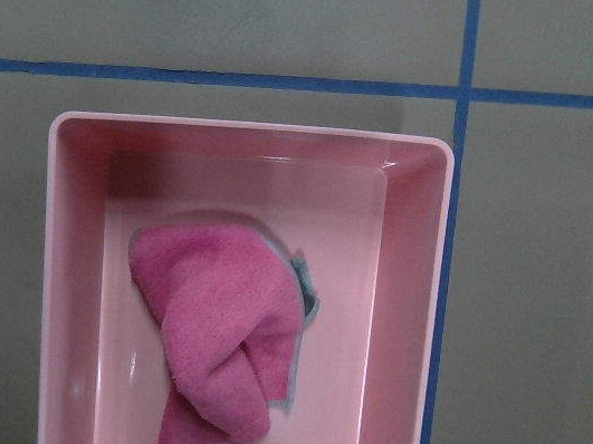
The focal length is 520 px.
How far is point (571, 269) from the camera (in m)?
0.422
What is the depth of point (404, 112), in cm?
40.9
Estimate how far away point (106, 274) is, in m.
0.417
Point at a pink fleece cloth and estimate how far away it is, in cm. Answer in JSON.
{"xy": [221, 291], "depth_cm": 37.3}
